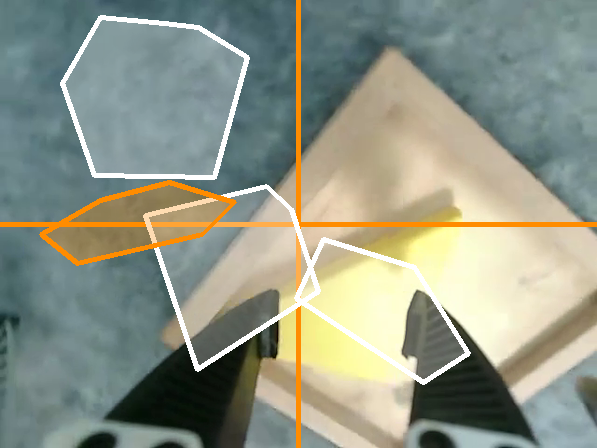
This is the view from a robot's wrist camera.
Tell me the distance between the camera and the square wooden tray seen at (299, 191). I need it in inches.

About 5 in.

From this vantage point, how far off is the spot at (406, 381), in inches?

About 6 in.

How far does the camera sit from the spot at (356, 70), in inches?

About 5 in.

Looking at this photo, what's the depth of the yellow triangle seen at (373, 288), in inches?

About 5 in.

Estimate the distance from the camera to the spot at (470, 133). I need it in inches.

About 5 in.

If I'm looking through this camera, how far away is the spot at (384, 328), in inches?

About 6 in.

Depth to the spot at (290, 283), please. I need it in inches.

About 6 in.

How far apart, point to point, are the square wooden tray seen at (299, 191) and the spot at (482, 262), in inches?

About 3 in.

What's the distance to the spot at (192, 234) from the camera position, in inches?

About 6 in.

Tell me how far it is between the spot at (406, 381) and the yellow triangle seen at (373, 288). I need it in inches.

About 2 in.

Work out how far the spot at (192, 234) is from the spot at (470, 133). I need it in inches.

About 4 in.

